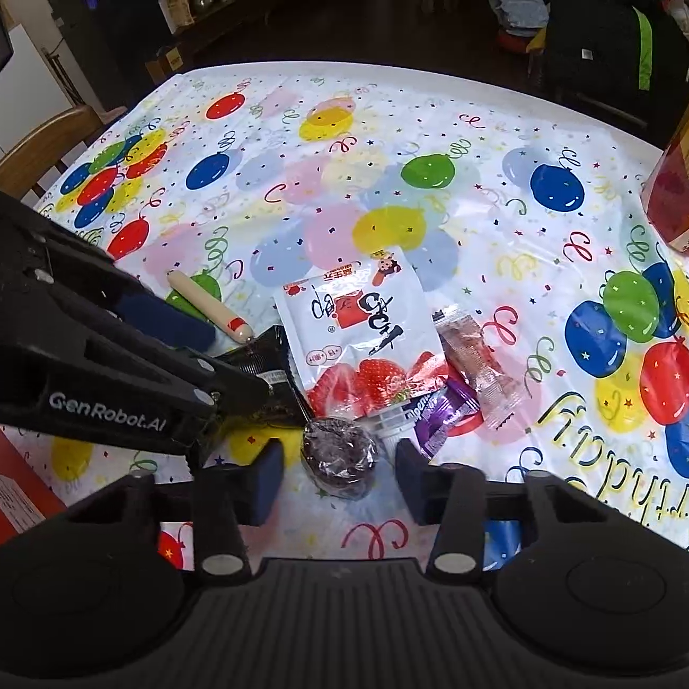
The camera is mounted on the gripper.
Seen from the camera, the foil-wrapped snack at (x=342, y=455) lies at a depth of 16.2 centimeters.
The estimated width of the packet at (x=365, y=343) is 6.6 centimeters.
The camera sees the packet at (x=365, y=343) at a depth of 18.1 centimeters.
